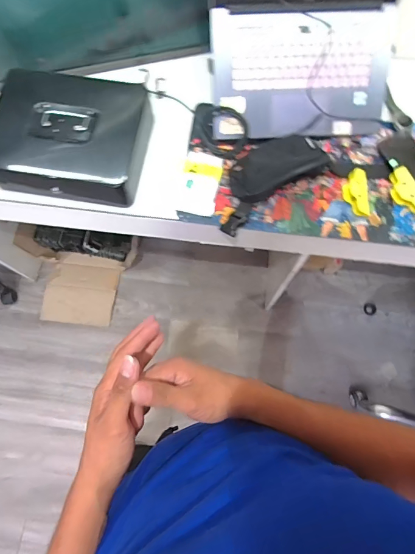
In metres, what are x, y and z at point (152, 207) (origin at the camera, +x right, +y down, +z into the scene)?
(-0.114, -0.144, 0.726)

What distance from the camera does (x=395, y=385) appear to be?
134.4 centimetres

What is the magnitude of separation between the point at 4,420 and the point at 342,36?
4.894 feet

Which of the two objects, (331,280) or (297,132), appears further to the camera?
(331,280)

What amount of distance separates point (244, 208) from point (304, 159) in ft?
0.496

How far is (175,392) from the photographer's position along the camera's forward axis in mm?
350

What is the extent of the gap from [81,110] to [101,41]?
23.0 centimetres

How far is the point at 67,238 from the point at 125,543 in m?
1.240

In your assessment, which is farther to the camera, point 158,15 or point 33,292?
point 33,292

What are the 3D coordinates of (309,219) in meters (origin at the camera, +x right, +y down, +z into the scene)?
(0.205, -0.116, 0.706)

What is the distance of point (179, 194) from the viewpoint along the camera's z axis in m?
0.729

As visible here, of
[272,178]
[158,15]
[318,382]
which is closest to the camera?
[272,178]

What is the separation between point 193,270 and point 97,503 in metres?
1.187

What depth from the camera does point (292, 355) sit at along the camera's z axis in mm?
1371

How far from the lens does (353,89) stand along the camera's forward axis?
27.81 inches

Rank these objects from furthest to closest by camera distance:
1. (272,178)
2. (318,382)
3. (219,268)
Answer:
(219,268) → (318,382) → (272,178)

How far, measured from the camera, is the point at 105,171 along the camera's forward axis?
683 millimetres

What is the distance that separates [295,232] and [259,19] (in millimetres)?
393

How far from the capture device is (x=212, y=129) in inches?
28.87

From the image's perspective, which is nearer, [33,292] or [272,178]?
[272,178]

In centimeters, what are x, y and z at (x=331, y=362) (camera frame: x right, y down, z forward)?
(48.1, 33.0, 135.7)

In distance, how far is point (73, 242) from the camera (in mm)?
1357

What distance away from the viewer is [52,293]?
55.92 inches
